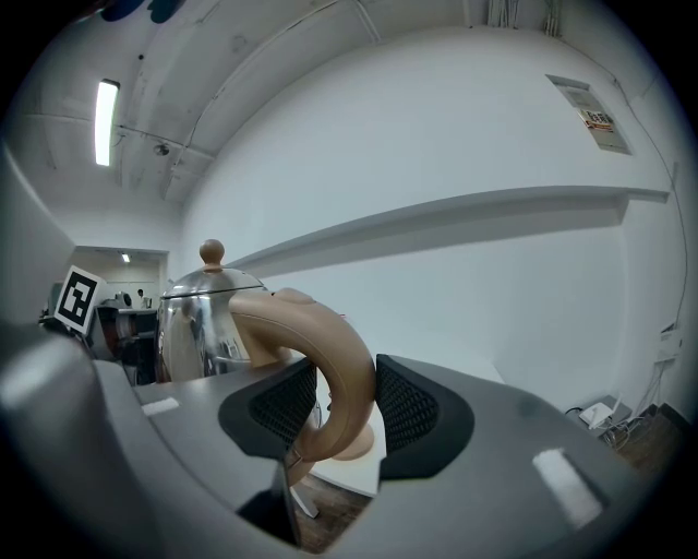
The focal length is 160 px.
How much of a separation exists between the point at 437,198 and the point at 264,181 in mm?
949

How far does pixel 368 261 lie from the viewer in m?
0.738

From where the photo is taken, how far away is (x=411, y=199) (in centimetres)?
49.7

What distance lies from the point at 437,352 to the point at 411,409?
0.691 metres

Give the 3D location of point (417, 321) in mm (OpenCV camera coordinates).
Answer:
(283, 184, 652)

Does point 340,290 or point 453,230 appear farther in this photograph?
point 340,290

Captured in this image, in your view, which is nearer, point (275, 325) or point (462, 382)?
point (462, 382)

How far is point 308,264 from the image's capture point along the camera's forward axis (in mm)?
899

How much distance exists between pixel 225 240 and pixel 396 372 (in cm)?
146.5

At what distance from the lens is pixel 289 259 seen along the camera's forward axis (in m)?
0.966

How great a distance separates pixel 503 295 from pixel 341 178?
78.3 cm

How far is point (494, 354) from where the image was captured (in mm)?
501

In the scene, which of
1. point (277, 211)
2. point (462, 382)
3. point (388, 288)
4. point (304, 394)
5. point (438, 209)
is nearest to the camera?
point (462, 382)

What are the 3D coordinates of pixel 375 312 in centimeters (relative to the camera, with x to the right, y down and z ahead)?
(11.8, 16.1, 73.7)

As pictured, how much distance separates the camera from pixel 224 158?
3.948 feet

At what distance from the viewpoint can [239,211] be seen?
98.6 cm

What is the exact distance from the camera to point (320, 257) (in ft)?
2.820

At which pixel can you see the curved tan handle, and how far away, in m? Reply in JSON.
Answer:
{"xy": [333, 355], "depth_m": 0.090}
